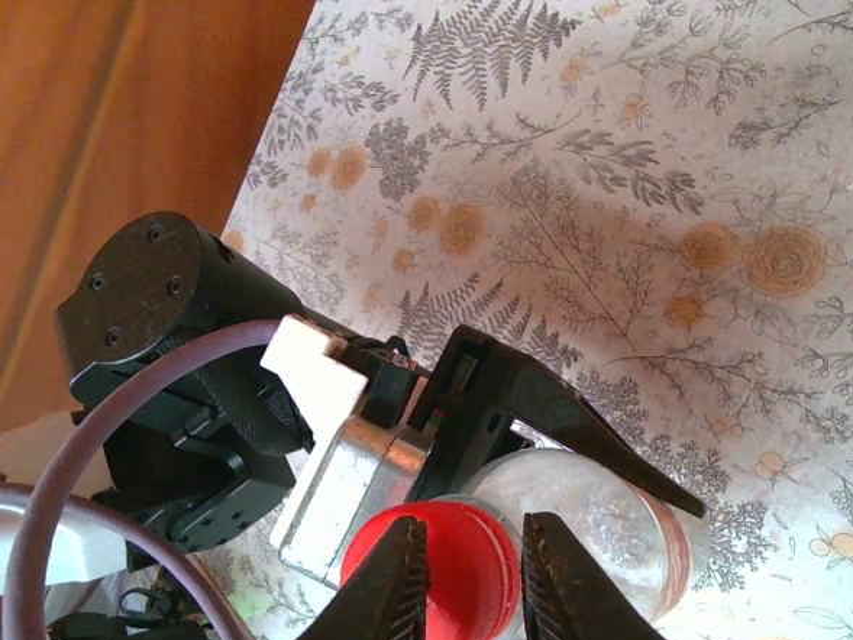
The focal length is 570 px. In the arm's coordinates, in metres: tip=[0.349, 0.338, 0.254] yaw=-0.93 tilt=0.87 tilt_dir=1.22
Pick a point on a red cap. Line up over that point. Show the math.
Red cap: at (474, 585)
Where the gripper would land: (501, 537)
Gap right in the picture ≈ -0.004 m
Gap up in the picture ≈ -0.008 m
Picture right, in the arm's axes = (cos(yaw), sin(yaw)) = (cos(-0.93), sin(-0.93)) = (0.598, -0.802)
Picture up, in the arm's axes = (-sin(yaw), cos(yaw)) = (0.802, 0.598)
Move = gap right · picture right + gap up · picture up = -0.004 · (0.598, -0.802) + (-0.008) · (0.802, 0.598) = (-0.009, -0.002) m
Target = tip + move = (0.349, 0.338) + (-0.009, -0.002) = (0.340, 0.336) m
Distance to move = √((-0.009)² + (-0.002)²) = 0.009 m
Already lined up (within 0.02 m)? 0.009 < 0.02, so yes
